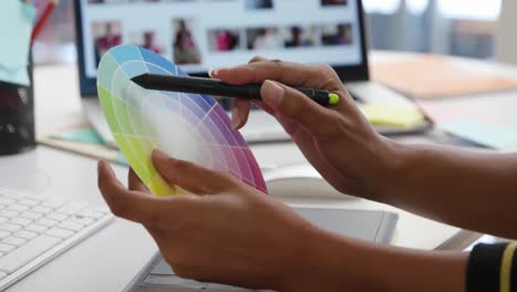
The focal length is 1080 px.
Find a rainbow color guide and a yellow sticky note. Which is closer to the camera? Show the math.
Rainbow color guide: pixel (168, 122), depth ≈ 79.3 cm
Yellow sticky note: pixel (392, 115), depth ≈ 119.2 cm
Comparison: 79.3 < 119.2
Closer: rainbow color guide
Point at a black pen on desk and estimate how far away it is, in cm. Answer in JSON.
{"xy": [220, 89], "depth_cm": 80.3}
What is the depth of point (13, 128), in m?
1.075
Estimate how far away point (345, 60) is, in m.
1.319
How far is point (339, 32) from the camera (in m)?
1.310
